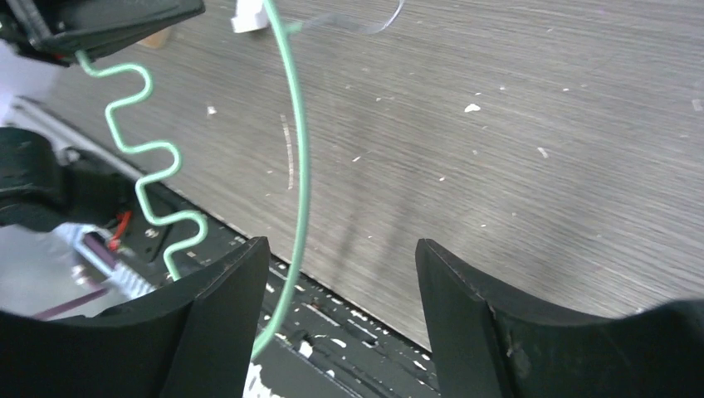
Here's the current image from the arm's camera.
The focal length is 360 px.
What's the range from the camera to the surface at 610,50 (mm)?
260 millimeters

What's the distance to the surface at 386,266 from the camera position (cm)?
30.1 centimeters

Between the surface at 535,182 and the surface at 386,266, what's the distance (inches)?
5.2 inches

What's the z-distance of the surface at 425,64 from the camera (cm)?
31.3 centimeters

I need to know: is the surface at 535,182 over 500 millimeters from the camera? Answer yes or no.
no

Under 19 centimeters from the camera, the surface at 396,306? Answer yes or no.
no

